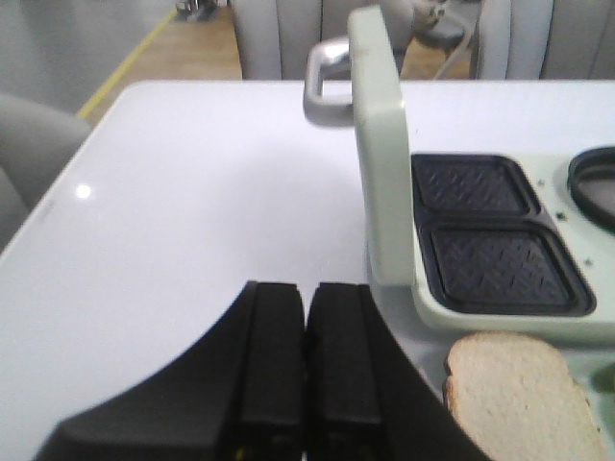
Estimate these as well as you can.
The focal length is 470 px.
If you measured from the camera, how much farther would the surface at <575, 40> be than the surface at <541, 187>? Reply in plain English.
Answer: 734 mm farther.
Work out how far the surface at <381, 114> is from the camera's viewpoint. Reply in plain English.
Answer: Somewhere near 286 mm.
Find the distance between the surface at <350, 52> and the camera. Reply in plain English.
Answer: The depth is 371 mm.
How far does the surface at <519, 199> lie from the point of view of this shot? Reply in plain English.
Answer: About 509 mm.
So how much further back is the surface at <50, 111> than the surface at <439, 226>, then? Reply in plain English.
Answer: It's 247 mm deeper.
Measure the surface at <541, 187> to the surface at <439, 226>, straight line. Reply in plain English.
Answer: I get 137 mm.
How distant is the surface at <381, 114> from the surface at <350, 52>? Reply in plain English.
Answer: Straight line: 108 mm.
